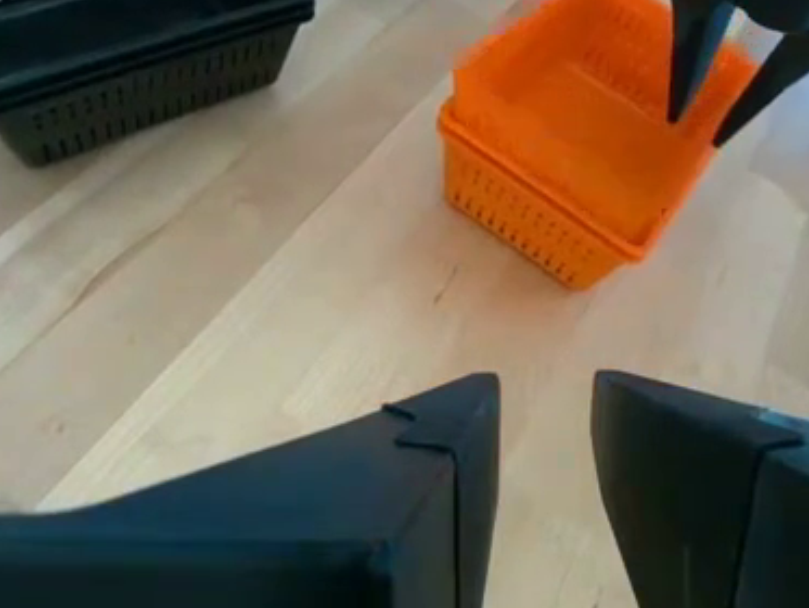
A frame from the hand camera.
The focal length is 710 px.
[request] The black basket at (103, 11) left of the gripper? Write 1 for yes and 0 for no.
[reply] 1
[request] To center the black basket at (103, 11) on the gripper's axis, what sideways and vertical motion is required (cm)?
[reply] left 20.1 centimeters, up 6.9 centimeters
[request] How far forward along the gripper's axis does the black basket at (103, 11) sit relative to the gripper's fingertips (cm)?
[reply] 28.4 centimeters
